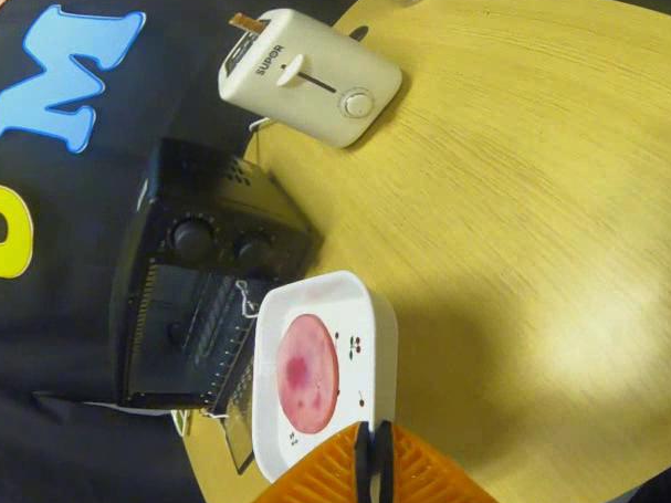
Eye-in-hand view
Could you estimate how far pixel [135, 322] is from the camera in cm? Number only.
33.8

Estimate the distance from the camera to pixel [244, 210]. Measure in cm. Number only.
34.0

Judging from the image, how far is pixel [135, 322] from pixel [244, 210] in cm? Number only.
18.4

What's the straight distance from pixel [645, 91] over to pixel [494, 273] in cm? Number only.
21.5

What's the distance from my viewpoint to pixel [322, 233] in cm? Number only.
41.4

I'm trying to figure out how much farther back pixel [135, 427] is than pixel [494, 273]. Any idea in cm? Number only.
54.9

